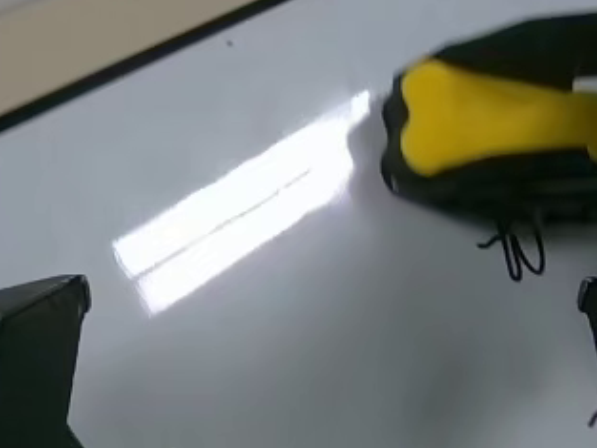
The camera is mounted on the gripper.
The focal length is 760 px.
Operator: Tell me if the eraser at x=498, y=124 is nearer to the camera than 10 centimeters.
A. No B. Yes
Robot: A.
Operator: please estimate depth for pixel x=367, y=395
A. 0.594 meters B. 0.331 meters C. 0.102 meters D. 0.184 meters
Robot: D.
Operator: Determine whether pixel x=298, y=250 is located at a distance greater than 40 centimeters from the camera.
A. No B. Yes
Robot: A.
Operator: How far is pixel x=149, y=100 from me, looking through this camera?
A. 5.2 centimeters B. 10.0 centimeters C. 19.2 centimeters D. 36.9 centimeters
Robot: C.
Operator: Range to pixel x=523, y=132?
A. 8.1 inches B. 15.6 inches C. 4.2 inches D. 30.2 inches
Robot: A.
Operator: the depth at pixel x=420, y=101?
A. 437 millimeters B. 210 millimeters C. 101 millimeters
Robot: B.
